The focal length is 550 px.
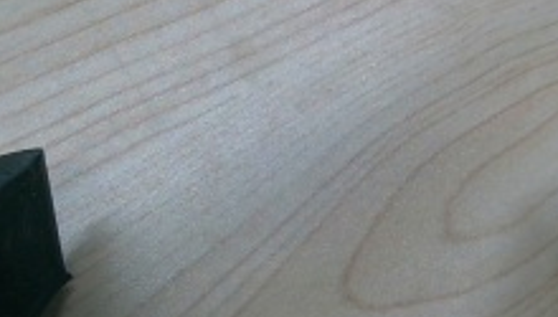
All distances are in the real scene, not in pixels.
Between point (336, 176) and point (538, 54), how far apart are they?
0.170 feet

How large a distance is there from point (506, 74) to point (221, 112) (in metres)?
0.06

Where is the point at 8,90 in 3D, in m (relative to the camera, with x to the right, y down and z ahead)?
(-0.055, -0.014, 0.114)

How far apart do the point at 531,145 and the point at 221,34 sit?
0.07m

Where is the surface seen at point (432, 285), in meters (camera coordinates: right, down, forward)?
(0.028, 0.023, 0.099)

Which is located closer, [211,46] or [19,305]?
[19,305]

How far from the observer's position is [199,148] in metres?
0.11

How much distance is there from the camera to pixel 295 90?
114mm

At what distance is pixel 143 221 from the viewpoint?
0.10 m

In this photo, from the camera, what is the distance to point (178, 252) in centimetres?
10.2

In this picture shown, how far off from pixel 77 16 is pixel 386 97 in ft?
0.22

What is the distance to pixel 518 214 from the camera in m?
0.10

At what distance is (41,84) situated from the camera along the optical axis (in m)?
0.11

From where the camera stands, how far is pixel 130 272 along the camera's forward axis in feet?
0.33

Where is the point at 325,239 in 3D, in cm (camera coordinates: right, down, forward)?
(0.9, 1.5, 10.3)

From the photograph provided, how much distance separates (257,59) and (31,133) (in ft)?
0.16

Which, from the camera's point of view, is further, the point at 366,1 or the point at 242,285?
the point at 366,1

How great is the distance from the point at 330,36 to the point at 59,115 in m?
0.06

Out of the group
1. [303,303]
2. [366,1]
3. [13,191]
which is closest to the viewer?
[13,191]

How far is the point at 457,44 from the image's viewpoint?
0.12 meters

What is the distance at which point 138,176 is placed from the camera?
0.11 metres

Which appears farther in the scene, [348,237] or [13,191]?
[348,237]

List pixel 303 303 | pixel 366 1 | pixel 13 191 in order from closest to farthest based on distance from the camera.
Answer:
pixel 13 191
pixel 303 303
pixel 366 1
